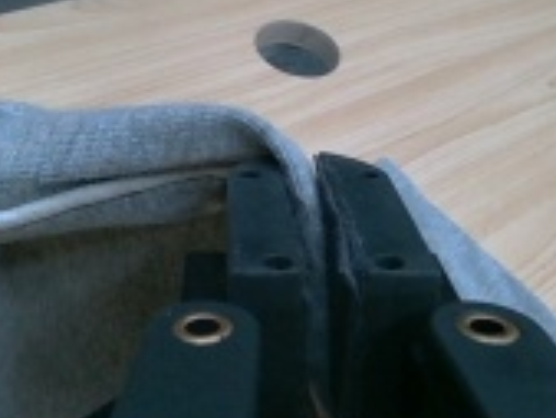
1. in the picture how much farther away the spot at pixel (396,24) is than the spot at pixel (254,103)
Roughly is fine.
0.08 m.
2. How much distance lies between the spot at pixel (396,24) and the spot at pixel (350,136), point to point? Roughly is fine.
0.11 m.
3. depth check: the spot at pixel (498,406) vs the spot at pixel (350,136), which is farther
The spot at pixel (350,136).
4. What's the spatial distance between the spot at pixel (254,103) and the spot at pixel (554,153)? Roughly is fine.
0.17 m.
